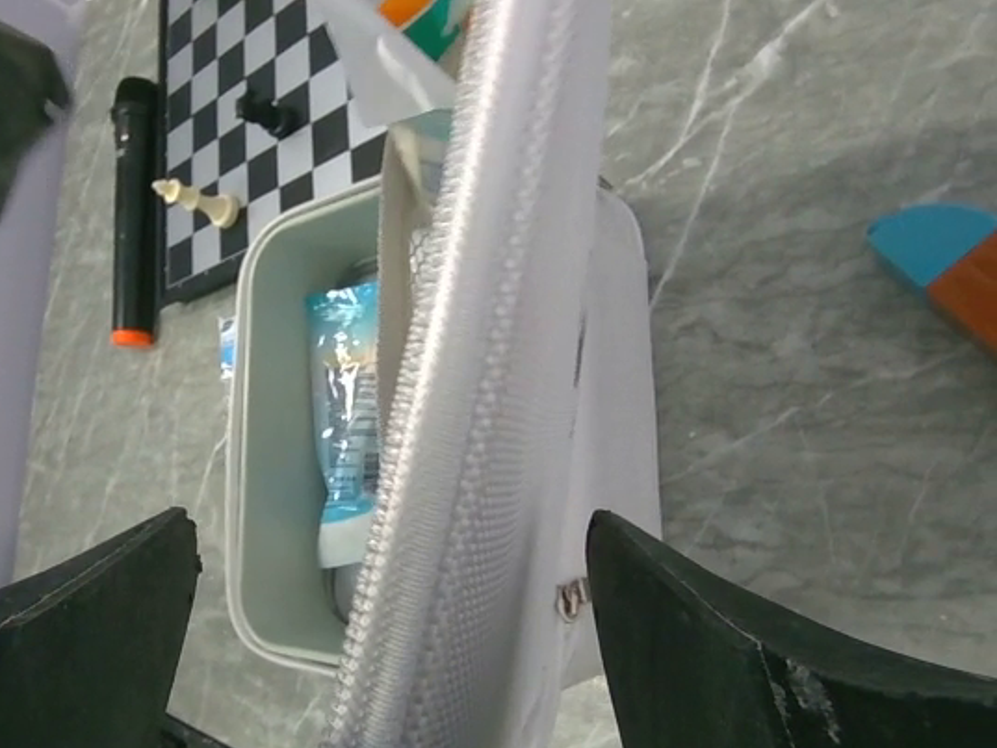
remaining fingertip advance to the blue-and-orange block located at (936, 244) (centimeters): 14.7
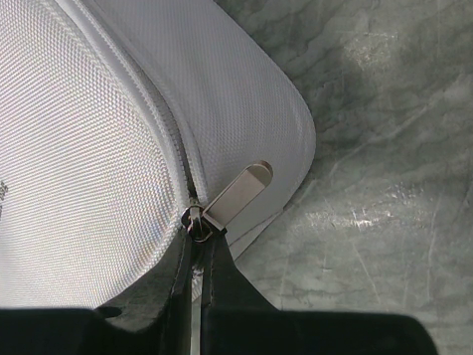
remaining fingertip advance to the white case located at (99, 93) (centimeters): 2.7
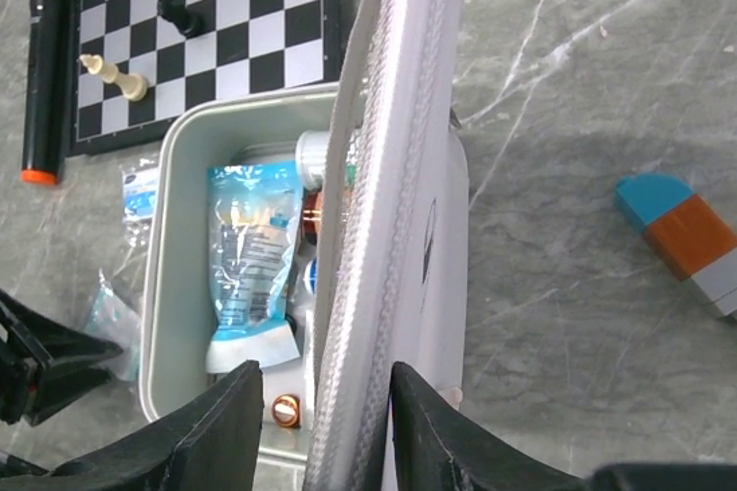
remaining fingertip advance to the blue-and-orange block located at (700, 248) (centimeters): 14.1
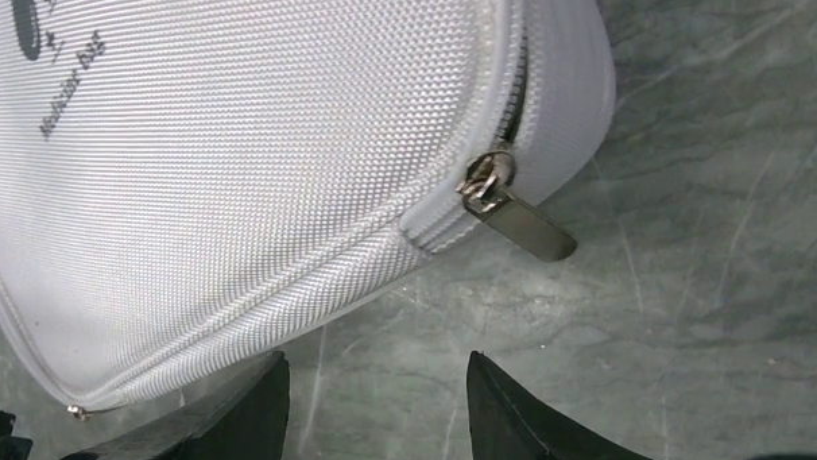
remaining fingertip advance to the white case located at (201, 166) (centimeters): 4.1
